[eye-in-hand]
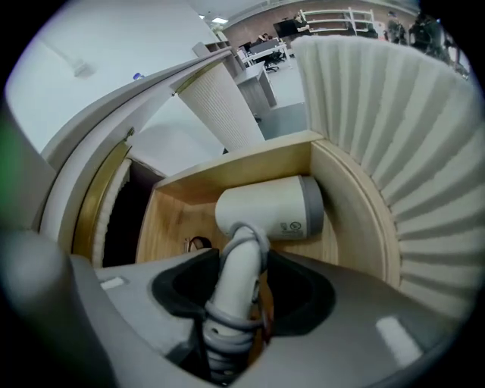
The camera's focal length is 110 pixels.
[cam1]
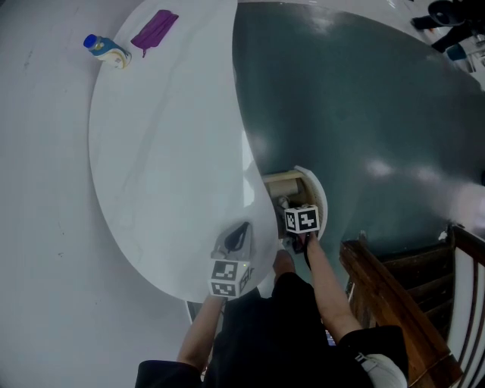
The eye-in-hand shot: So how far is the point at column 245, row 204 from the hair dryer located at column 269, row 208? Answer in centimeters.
2.2 cm

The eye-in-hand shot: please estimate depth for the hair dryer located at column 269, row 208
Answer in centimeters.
9.6 cm

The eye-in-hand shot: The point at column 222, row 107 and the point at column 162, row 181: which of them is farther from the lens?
the point at column 222, row 107

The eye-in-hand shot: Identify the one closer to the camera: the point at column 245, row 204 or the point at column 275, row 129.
the point at column 245, row 204

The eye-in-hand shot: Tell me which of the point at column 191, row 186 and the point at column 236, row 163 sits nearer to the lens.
the point at column 236, row 163

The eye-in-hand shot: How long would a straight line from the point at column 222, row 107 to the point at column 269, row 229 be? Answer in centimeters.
63.0 cm

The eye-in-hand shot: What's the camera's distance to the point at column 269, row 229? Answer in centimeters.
9.7 cm

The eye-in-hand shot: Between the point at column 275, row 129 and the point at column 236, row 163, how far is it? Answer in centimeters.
115.2 cm

